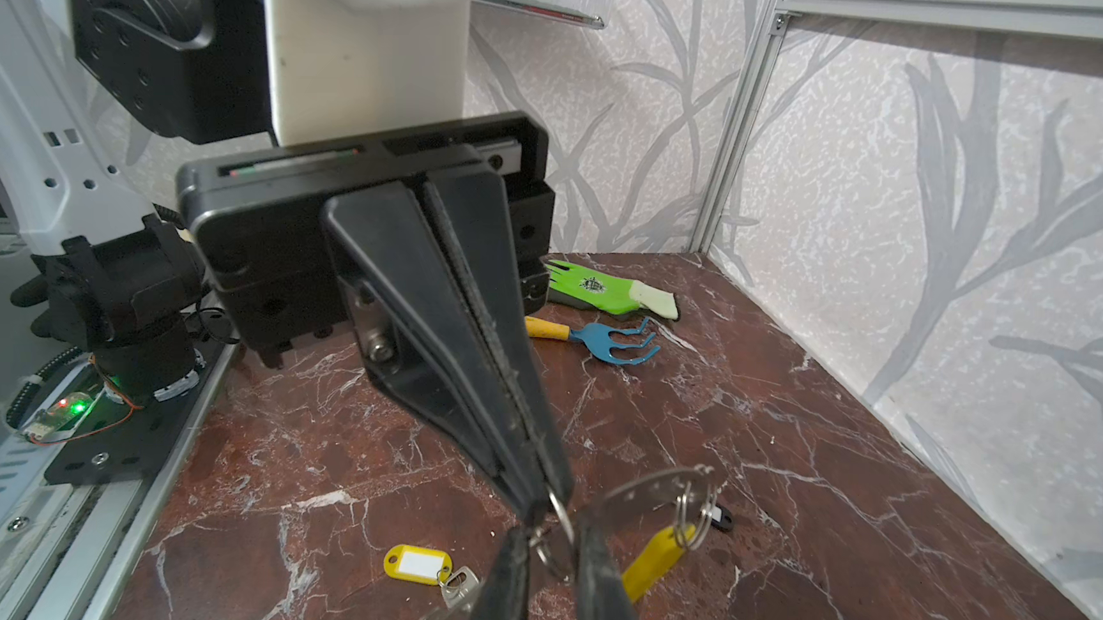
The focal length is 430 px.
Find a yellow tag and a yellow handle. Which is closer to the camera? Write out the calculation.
Yellow tag: pixel (410, 562), depth ≈ 31.3 cm
Yellow handle: pixel (543, 329), depth ≈ 53.6 cm
Compare the depths: 31.3 < 53.6
Answer: yellow tag
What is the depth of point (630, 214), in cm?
81.1
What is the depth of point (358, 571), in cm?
30.7
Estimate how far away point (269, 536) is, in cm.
31.8
